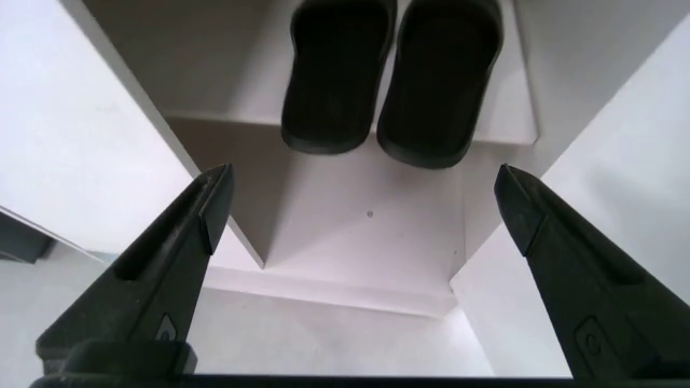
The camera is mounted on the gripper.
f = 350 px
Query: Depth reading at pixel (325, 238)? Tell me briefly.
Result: Seen from the camera, pixel (325, 238) lies at a depth of 18.7 inches.
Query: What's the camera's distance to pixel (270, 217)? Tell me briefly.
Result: Seen from the camera, pixel (270, 217) lies at a depth of 19.4 inches.
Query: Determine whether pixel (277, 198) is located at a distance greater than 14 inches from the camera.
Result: Yes.
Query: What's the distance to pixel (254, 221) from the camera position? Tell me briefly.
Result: From the viewpoint of this photo, pixel (254, 221) is 19.3 inches away.
